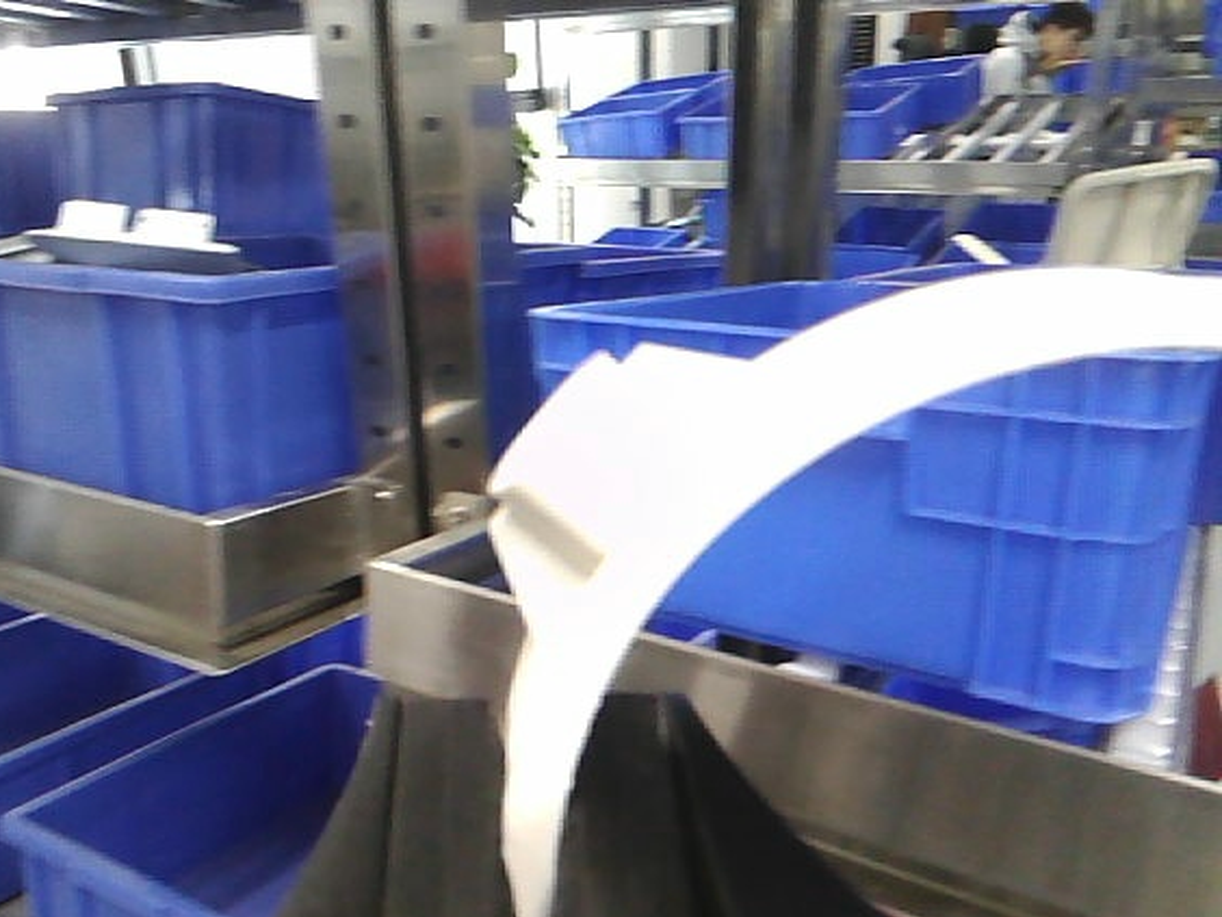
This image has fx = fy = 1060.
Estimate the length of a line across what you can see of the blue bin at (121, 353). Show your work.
True size ≈ 15.6 cm
Edge pixels: (116, 492), (125, 271)
Size in pixels = √((125 - 116)² + (492 - 271)²) = 221 px
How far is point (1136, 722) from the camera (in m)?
0.492
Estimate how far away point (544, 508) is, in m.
0.113
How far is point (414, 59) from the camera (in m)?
0.655
